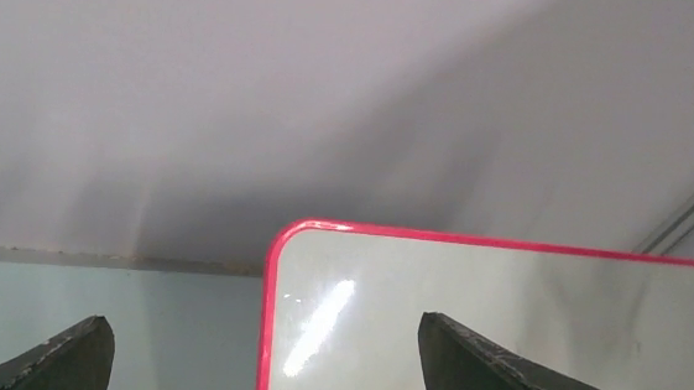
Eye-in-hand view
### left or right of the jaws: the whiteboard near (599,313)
Right

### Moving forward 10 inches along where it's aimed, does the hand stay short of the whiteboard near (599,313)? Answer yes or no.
No

